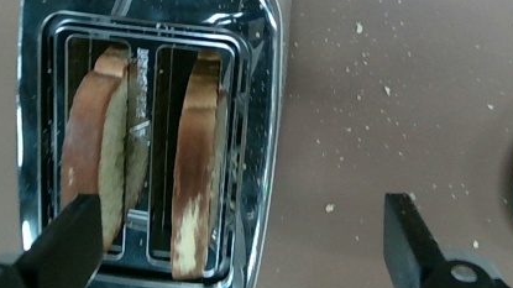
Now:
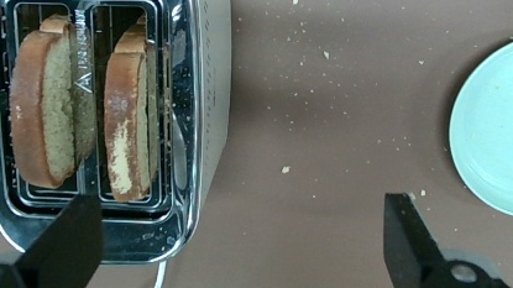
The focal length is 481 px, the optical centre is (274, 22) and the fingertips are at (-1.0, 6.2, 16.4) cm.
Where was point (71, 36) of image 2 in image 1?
[129, 78]
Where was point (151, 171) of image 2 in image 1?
[211, 236]
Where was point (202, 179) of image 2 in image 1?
[263, 243]
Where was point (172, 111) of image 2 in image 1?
[240, 172]
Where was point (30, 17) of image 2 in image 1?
[78, 46]
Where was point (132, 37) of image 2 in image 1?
[201, 84]
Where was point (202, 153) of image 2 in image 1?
[266, 215]
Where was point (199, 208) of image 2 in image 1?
[258, 274]
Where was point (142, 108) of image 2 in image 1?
[213, 175]
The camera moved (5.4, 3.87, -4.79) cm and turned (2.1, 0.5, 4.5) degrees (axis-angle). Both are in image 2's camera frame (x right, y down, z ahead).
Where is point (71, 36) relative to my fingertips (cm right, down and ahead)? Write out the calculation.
Match in image 1: (129, 78)
Lens distortion: small
With the camera's turn undone = (129, 78) rotated by (-2.1, -0.5, -4.5) degrees = (129, 108)
Disparity in y = 108 - 36 = 72 px
Pixels from centre = 108 - 22 = 86 px
Depth = (focal length * move down - pixels from centre * move ahead) / disparity = (481 * 3.87 - 86 * (-4.79)) / 72 = (1861.47 - (-411.94)) / 72 = 2273.41 / 72 = 31.6 cm
Right of the camera = (x - centre x) * depth / focal length = (71 - 274) * 31.6 / 481 = -13.3 cm
Down from the camera = (y - centre y) * depth / focal length = (36 - 22) * 31.6 / 481 = 0.9 cm
From the fingertips = (right, down, depth) - fingertips = (-13.3, 0.9, 31.6) - (-1.0, 6.2, 16.4) = (-12.3, -5.3, 15.2) cm
Between the fingers? no
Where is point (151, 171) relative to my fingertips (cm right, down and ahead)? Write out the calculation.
Match in image 1: (211, 236)
Lens distortion: small
With the camera's turn undone = (211, 236) rotated by (-2.1, -0.5, -4.5) degrees = (224, 262)
Disparity in y = 262 - 171 = 91 px
Pixels from centre = 262 - 22 = 240 px
Depth = (focal length * move down - pixels from centre * move ahead) / disparity = (481 * 3.87 - 240 * (-4.79)) / 91 = (1861.47 - (-1149.6)) / 91 = 3011.07 / 91 = 33.1 cm
Right of the camera = (x - centre x) * depth / focal length = (151 - 274) * 33.1 / 481 = -8.5 cm
Down from the camera = (y - centre y) * depth / focal length = (171 - 22) * 33.1 / 481 = 10.3 cm
From the fingertips = (right, down, depth) - fingertips = (-8.5, 10.3, 33.1) - (-1.0, 6.2, 16.4) = (-7.5, 4.1, 16.7) cm
Between the fingers? no
